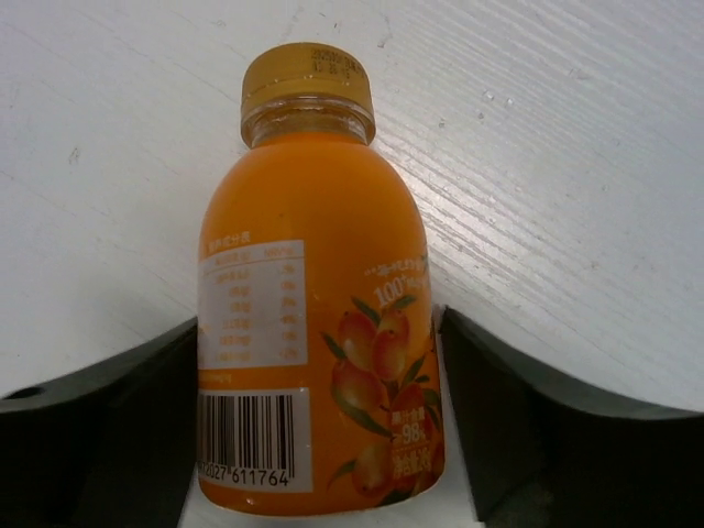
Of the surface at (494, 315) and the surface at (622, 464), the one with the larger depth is the surface at (494, 315).
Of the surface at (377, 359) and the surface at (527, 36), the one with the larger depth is the surface at (527, 36).
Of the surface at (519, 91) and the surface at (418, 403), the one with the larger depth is the surface at (519, 91).
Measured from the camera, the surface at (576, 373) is 154 millimetres away.
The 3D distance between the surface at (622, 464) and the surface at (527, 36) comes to 145 millimetres.
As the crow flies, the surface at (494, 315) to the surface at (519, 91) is 79 millimetres.
